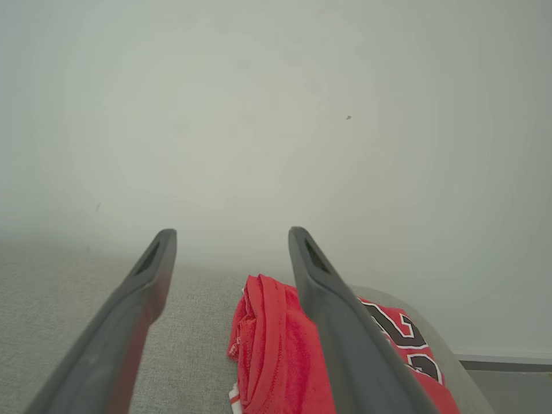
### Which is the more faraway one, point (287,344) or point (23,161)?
point (23,161)

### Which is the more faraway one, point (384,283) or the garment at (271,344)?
point (384,283)

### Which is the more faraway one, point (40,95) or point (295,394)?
point (40,95)

